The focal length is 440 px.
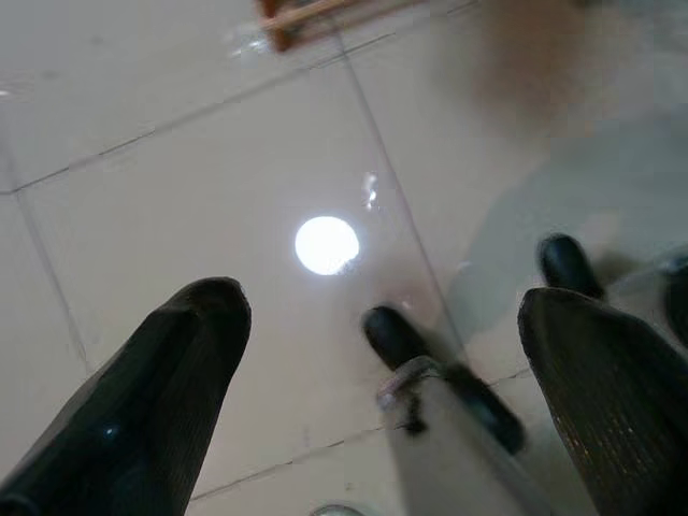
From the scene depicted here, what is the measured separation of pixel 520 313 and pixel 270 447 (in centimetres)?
66.7

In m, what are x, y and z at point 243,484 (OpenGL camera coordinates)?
(-0.167, -0.363, -0.688)

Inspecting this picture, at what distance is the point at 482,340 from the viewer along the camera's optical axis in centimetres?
65.7

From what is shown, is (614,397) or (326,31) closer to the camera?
(614,397)

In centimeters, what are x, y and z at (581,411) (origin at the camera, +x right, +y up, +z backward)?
(4.3, -2.8, -7.9)

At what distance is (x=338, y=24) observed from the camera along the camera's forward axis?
0.674 meters

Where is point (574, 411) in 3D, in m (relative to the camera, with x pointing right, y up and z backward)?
(0.043, -0.029, -0.082)

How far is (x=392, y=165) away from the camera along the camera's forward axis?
0.675 metres

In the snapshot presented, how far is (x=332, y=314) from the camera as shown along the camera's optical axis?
0.678 meters

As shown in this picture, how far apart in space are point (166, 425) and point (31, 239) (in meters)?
0.819

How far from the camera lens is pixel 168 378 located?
65 millimetres

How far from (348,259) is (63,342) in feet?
1.599

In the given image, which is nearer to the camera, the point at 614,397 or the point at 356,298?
the point at 614,397

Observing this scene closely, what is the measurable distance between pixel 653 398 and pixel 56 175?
0.852 meters

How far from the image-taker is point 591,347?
0.250ft

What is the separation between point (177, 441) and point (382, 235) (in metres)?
0.614

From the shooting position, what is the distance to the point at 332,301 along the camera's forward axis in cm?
67.9

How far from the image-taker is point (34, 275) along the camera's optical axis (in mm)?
714

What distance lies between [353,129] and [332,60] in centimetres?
11.2

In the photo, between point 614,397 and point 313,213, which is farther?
point 313,213

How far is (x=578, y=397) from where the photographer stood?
80 mm
